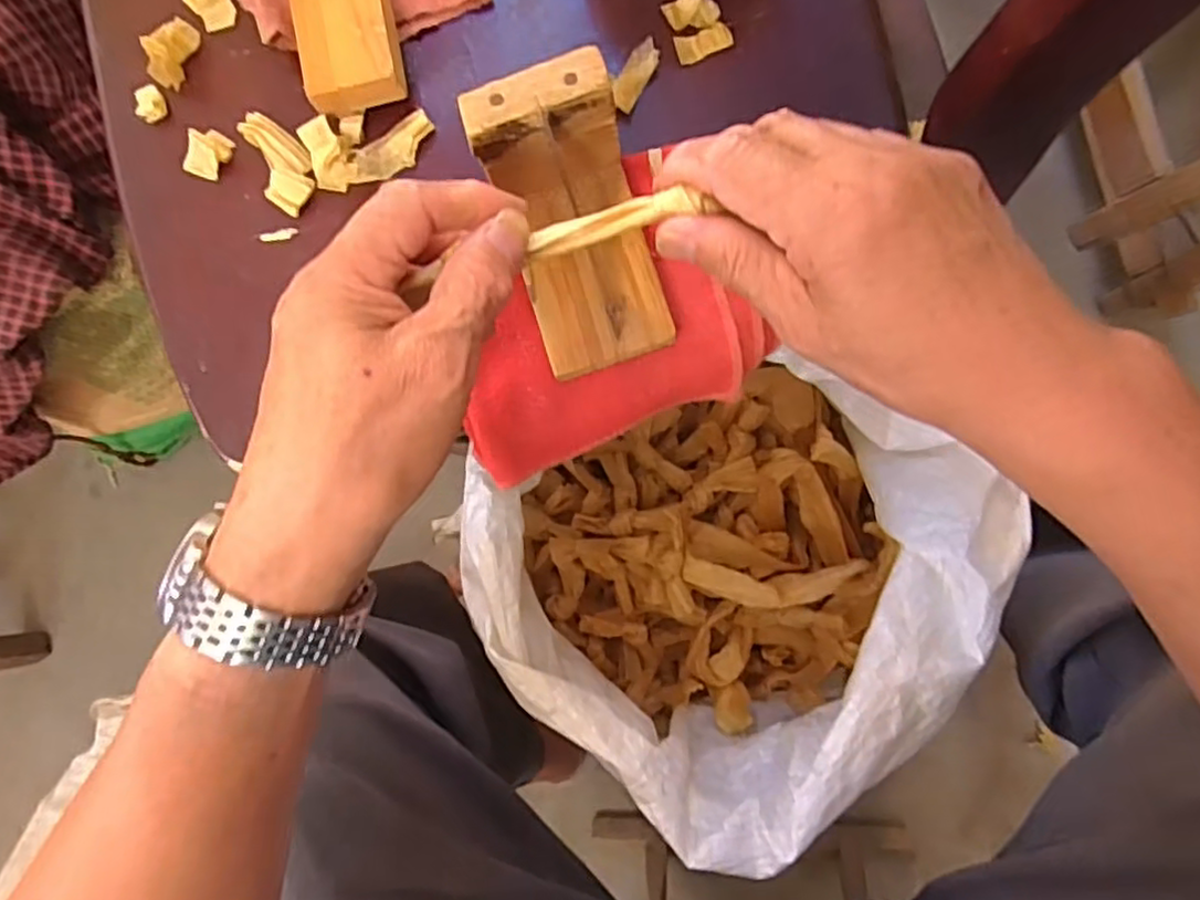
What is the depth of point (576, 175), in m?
0.285
